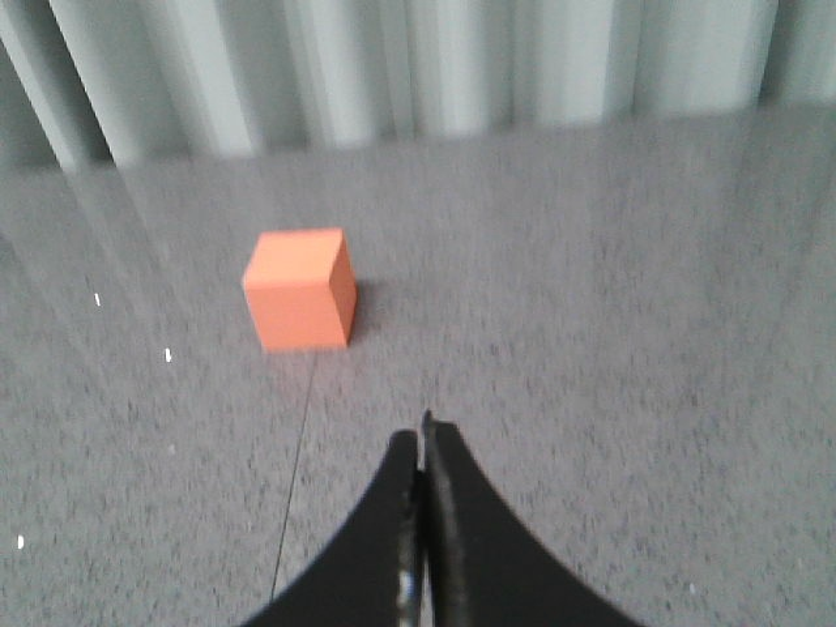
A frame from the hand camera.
Input: For alignment with the orange cube, would you move the gripper left or right?
Output: Left.
Input: Is the orange cube beyond where the jaws end up after a 53 cm advance along their pointing direction? Return a boolean.
Output: False
